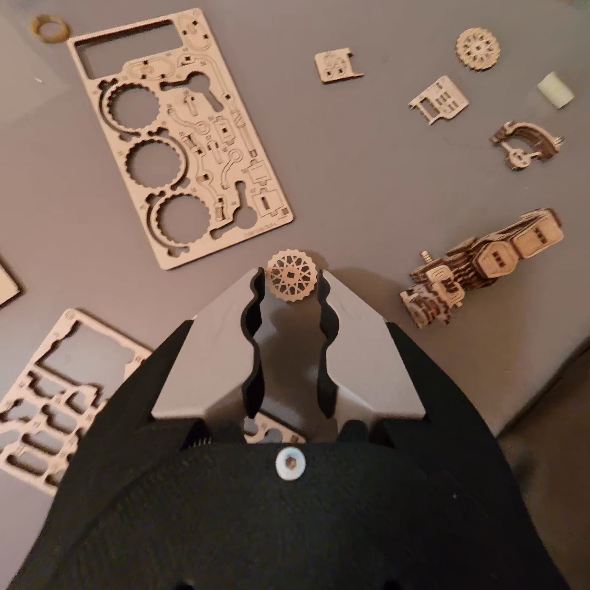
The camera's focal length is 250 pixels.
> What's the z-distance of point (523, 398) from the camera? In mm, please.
171 mm.
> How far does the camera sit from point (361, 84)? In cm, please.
18.2 cm.
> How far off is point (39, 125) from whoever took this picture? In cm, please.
15.9 cm.
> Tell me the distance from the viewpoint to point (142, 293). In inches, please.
6.1 in.
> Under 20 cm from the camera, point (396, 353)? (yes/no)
Yes.
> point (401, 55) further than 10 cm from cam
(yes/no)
Yes.
